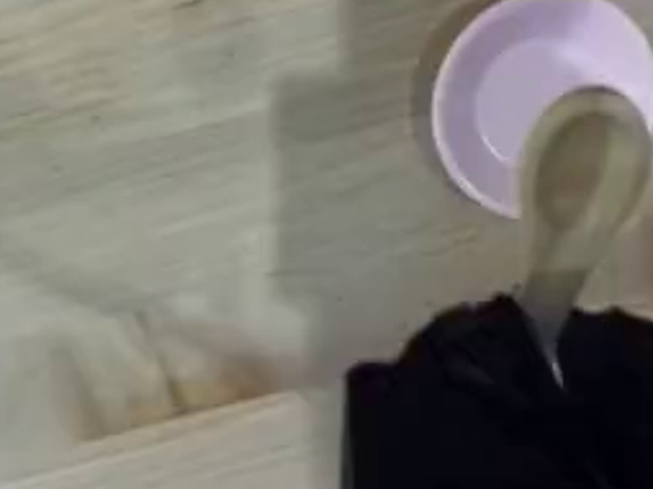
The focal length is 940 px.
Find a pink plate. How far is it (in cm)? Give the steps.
Pixel: (505, 81)
Edge pixels: (438, 151), (633, 26)
Size in the image = √((633 − 438)² + (151 − 26)²) = 232 px
True size ≈ 7.7 cm
Depth = focal length × true size / size in the image = 940 × 7.7 / 232 = 31.2 cm
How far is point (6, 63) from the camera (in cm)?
31.0
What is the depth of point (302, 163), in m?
0.33
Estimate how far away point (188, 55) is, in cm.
31.5
